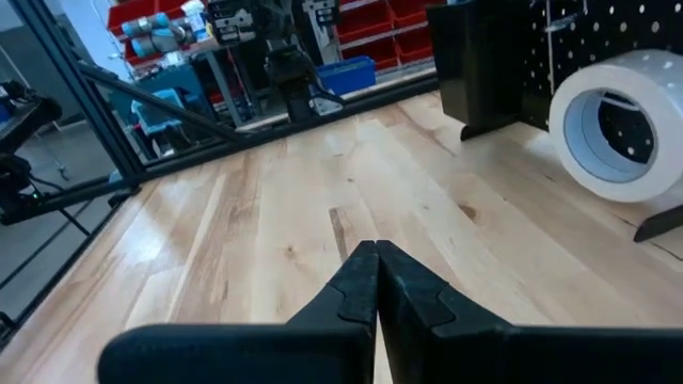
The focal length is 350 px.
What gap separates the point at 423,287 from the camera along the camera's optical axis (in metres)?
0.072

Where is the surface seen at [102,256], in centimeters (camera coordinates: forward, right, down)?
(47.3, -33.2, 8.7)

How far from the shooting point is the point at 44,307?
15.72 inches

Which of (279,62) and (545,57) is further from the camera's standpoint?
(279,62)

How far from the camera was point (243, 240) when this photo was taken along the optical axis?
0.411 m

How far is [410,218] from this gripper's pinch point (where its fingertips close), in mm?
260

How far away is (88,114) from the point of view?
2.041ft

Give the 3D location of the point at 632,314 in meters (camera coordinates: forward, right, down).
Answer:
(0.215, 0.183, 0.076)

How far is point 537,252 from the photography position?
0.912ft

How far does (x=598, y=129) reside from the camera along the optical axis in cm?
31.6

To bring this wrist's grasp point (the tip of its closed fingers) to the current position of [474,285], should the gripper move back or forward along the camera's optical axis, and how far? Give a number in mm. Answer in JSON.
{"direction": "forward", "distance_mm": 157}

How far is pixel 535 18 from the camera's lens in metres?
0.343

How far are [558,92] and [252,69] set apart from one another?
11.688 feet

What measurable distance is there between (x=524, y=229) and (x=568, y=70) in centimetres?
16.4

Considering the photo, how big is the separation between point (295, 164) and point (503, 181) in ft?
1.054

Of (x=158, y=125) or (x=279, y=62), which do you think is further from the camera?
(x=158, y=125)

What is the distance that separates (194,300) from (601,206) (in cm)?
39.0

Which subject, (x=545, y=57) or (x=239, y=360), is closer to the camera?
(x=239, y=360)

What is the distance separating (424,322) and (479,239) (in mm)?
271

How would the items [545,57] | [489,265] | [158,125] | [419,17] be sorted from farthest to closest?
[419,17] > [158,125] > [545,57] > [489,265]

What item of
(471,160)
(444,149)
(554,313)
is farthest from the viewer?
(444,149)

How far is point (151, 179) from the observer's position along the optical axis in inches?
27.72

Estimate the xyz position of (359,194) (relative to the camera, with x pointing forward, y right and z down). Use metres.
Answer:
(0.432, 0.020, 0.001)

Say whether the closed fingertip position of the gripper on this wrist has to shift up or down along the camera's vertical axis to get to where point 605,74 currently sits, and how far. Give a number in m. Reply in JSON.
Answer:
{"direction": "up", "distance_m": 0.109}

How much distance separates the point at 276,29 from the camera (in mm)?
460

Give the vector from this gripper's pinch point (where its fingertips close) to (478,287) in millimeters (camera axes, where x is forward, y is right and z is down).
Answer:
(156, 94, 54)

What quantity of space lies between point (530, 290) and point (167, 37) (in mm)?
2729
